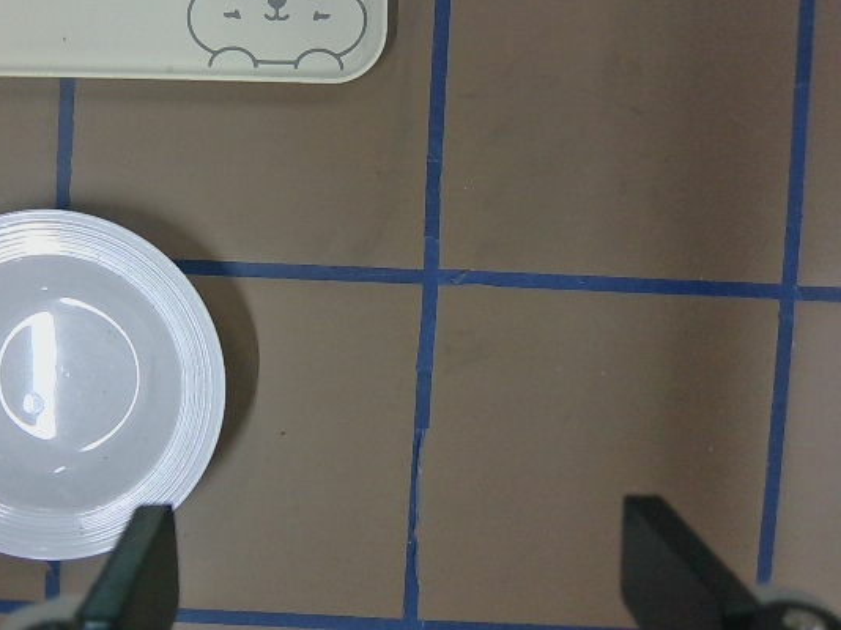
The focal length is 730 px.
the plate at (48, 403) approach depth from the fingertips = 31.8 centimetres
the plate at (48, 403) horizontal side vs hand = Left
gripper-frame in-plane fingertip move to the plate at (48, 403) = Left: 20.7 centimetres / down: 7.9 centimetres
